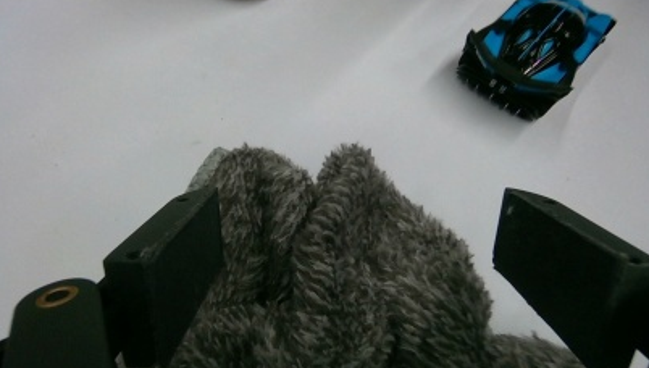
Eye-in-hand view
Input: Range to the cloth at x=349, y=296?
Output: The camera is 0.11 m from the cloth at x=349, y=296.
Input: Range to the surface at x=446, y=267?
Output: The camera is 0.12 m from the surface at x=446, y=267.
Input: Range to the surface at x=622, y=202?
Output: The camera is 0.20 m from the surface at x=622, y=202.
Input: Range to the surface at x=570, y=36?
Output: The camera is 0.23 m from the surface at x=570, y=36.
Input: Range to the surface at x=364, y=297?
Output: The camera is 0.11 m from the surface at x=364, y=297.
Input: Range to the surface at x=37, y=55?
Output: The camera is 0.22 m from the surface at x=37, y=55.
